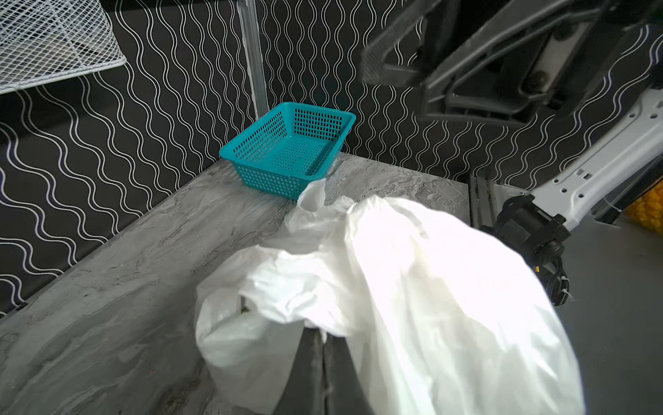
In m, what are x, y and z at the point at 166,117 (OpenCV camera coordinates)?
(-0.381, -0.176, 0.551)

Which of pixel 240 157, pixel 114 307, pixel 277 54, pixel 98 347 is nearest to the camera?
pixel 98 347

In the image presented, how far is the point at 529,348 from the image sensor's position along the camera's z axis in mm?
75

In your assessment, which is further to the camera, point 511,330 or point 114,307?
point 114,307

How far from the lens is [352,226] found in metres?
0.089

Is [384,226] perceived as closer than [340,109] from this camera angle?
Yes

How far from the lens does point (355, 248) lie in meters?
0.084

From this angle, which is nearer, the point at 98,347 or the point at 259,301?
the point at 259,301

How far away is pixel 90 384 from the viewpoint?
312 mm

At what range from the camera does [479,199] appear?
0.610m

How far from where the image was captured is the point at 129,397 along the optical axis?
0.304 metres

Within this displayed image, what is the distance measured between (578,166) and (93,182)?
0.828 m

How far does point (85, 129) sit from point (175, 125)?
174mm

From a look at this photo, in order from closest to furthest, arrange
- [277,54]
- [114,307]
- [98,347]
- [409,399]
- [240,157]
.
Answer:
[409,399] < [98,347] < [114,307] < [240,157] < [277,54]

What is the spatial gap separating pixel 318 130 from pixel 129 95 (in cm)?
48.5

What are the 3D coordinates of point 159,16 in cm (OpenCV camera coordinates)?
(-35.8, -36.0, 49.6)

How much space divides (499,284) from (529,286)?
15 mm

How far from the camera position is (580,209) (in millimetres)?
330

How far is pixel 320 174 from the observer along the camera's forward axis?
19.70 inches

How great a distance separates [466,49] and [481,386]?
11.6cm

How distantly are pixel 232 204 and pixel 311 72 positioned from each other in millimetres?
445

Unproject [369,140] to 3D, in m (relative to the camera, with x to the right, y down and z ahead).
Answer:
(0.140, -0.171, 0.754)

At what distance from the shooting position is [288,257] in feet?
0.302
